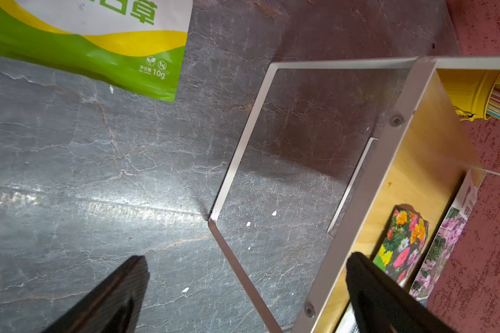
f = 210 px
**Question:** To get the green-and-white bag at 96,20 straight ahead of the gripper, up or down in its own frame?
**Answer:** Up.

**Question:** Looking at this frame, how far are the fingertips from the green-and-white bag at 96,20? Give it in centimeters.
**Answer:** 19 cm.

